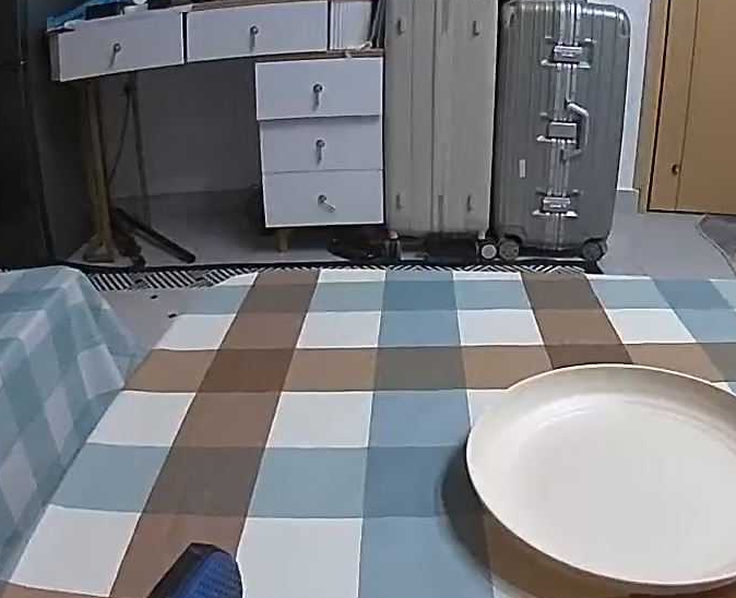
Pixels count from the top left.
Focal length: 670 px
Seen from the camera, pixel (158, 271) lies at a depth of 78.0 in.
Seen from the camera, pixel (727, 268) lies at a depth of 74.5 in.
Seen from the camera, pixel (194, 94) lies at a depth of 87.8 in.
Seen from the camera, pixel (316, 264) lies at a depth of 76.6 in.
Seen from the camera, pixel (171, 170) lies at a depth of 91.5 in.
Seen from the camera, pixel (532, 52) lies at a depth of 66.5 in.
